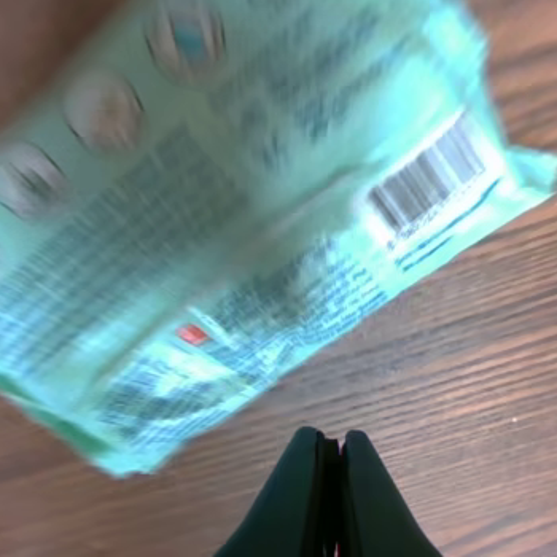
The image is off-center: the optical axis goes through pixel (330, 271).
I'm trying to figure out where the green packet is compared to the tips of the gripper fingers. Can you give me x, y, z in inches? The axes follow the camera: x right, y down, z forward.
=> (-0.5, -2.2, 0.3)
Starting at the gripper's fingertips, how far do you go along each camera axis (x right, y down, z forward) to get to the black barcode? Answer in inches as x, y, z.
=> (0.9, -2.1, 0.2)
